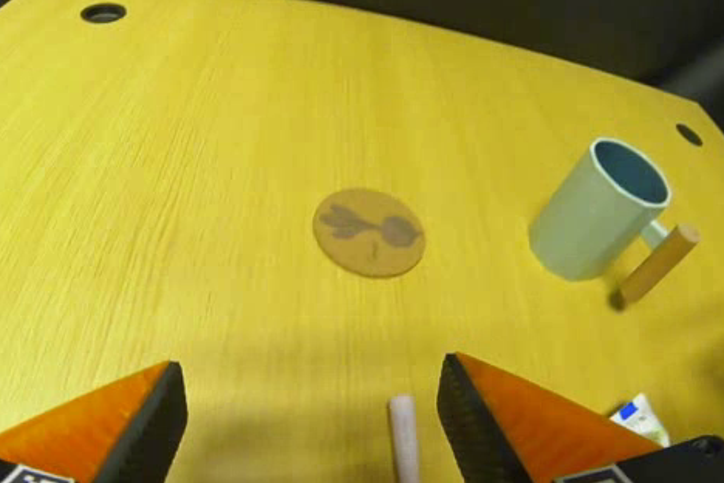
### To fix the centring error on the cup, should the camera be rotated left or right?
right

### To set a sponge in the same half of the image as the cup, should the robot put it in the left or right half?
right

